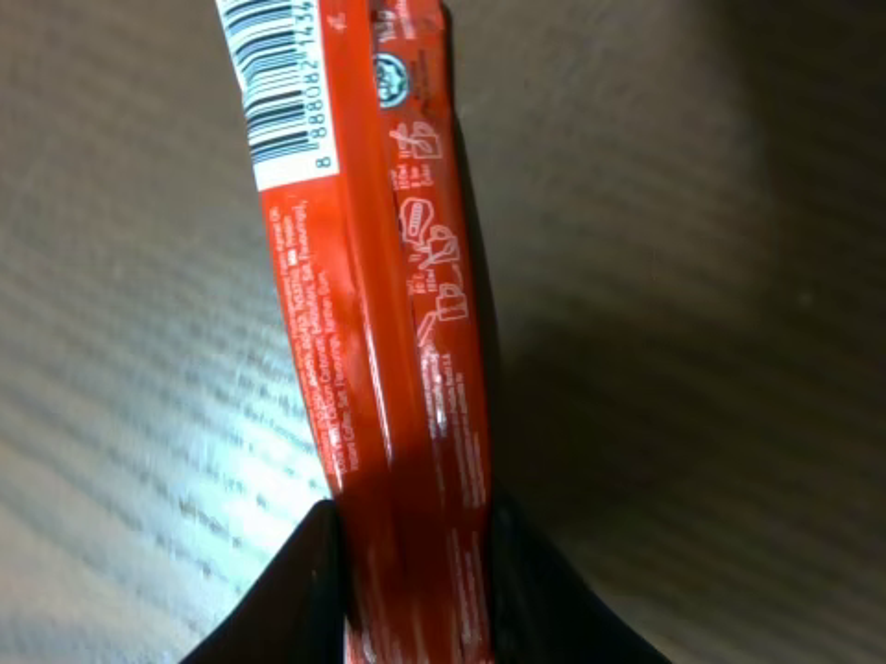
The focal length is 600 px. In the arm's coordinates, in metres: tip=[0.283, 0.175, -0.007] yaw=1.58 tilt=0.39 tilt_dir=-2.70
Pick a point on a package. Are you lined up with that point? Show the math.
Package: pixel (338, 58)
Where the gripper would land: (399, 549)
Offset right in the picture ≈ -0.008 m
Offset up in the picture ≈ 0.074 m
Picture right, in the arm's axes = (cos(yaw), sin(yaw)) = (cos(1.58), sin(1.58)) = (-0.009, 1.000)
Picture up, in the arm's axes = (-sin(yaw), cos(yaw)) = (-1.000, -0.009)
Move = offset right × picture right + offset up × picture up = -0.008 × (-0.009, 1.000) + 0.074 × (-1.000, -0.009) = (-0.074, -0.009) m
Goal = tip + move = (0.283, 0.175) + (-0.074, -0.009) = (0.209, 0.166) m
Length of the move = √((-0.074)² + (-0.009)²) = 0.075 m
Lined up (within 0.02 m)? 0.075 ≥ 0.02, so no
